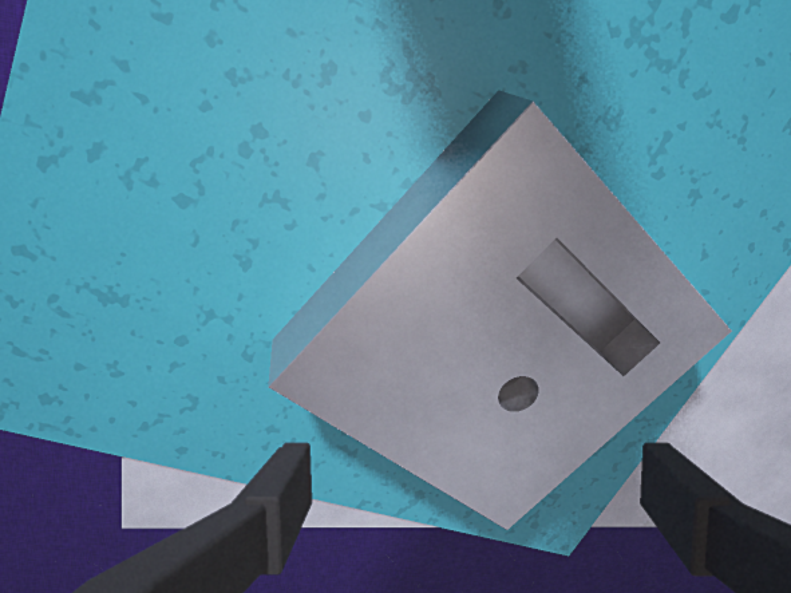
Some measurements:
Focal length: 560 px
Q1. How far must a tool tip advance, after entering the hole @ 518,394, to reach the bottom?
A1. 23 millimeters

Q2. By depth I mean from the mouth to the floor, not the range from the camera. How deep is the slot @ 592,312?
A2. 27 millimeters

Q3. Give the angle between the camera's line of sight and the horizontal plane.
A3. 63°

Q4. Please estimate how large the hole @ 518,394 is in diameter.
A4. 23 millimeters

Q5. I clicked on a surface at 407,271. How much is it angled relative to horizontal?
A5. 0°

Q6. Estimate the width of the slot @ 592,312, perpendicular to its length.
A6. 27 millimeters

